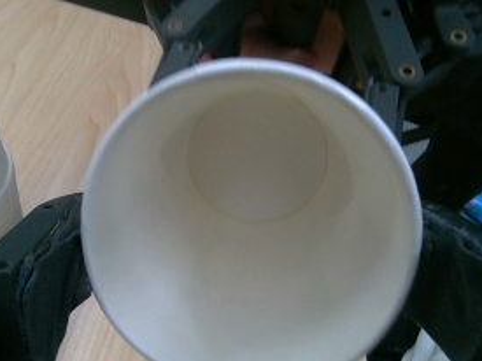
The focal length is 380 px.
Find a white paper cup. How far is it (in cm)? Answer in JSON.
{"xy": [251, 212], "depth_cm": 14.5}
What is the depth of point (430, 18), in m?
0.13
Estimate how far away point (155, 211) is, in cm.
10.3
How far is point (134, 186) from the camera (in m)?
0.09
